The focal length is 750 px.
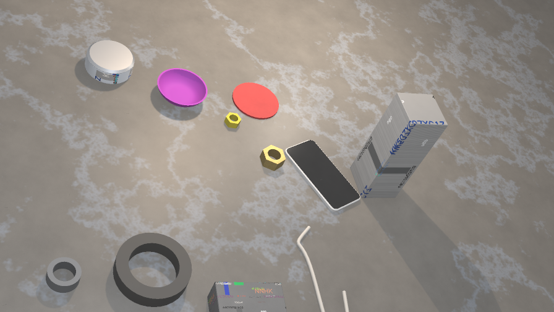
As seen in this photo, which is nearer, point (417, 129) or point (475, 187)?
point (417, 129)

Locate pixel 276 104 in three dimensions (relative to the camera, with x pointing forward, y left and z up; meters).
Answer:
(1.455, 0.001, 0.100)

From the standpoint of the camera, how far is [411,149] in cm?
128.8

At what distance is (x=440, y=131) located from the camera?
1266 mm

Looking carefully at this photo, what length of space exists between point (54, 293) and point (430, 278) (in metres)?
0.63

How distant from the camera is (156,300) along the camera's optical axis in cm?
108.2

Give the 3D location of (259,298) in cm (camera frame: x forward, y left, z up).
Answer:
(110.9, 2.6, -21.0)

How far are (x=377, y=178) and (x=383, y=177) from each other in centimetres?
1.2

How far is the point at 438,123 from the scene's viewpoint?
1251mm

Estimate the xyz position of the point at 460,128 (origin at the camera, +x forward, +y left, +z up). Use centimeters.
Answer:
(160.2, -39.0, 5.9)

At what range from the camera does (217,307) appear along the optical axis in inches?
42.64

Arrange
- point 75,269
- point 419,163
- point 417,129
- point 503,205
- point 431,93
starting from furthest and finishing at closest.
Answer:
point 431,93 → point 503,205 → point 419,163 → point 417,129 → point 75,269

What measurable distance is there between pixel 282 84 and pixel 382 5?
44.4 centimetres

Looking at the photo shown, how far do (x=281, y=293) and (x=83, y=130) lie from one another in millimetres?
435

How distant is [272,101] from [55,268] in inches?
21.96

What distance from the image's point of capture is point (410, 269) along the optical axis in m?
1.30

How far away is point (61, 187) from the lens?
3.857ft

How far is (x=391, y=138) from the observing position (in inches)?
50.58

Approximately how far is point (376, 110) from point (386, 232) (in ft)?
1.02

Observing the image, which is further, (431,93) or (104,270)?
(431,93)

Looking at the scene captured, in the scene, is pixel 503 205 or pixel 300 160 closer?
pixel 300 160

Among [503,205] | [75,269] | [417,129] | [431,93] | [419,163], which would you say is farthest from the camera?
[431,93]

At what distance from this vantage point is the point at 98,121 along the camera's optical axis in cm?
128.7
